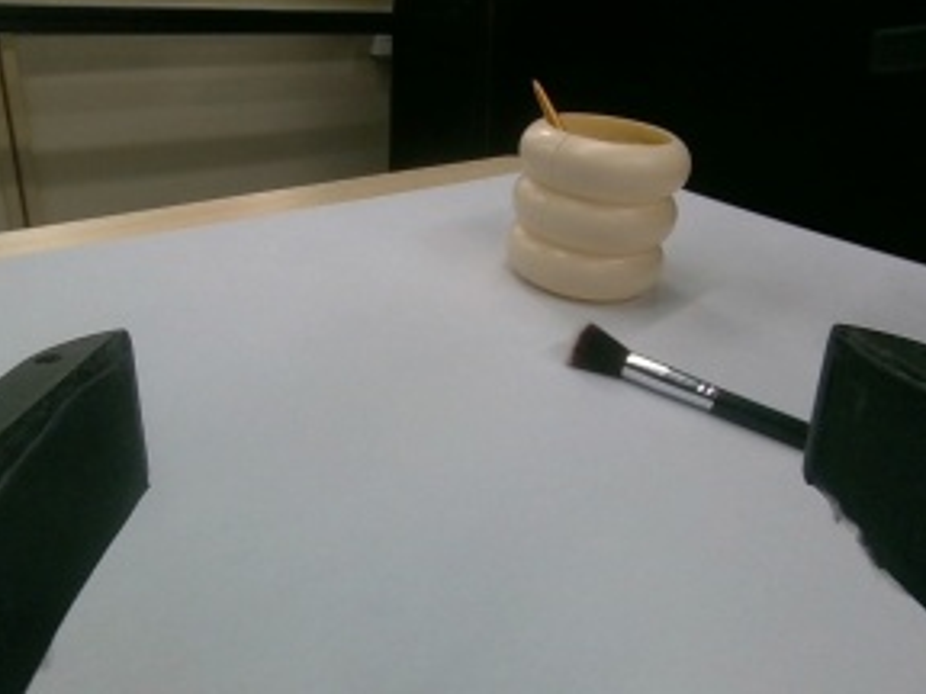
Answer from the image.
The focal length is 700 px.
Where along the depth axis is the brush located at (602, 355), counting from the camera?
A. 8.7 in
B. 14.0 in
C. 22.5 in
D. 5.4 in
B. 14.0 in
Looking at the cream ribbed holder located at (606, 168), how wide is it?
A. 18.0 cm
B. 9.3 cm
B. 9.3 cm
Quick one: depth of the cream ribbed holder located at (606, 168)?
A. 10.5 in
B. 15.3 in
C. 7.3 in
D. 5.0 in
B. 15.3 in
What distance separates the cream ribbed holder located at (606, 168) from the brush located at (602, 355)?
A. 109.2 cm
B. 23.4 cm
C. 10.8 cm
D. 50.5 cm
C. 10.8 cm
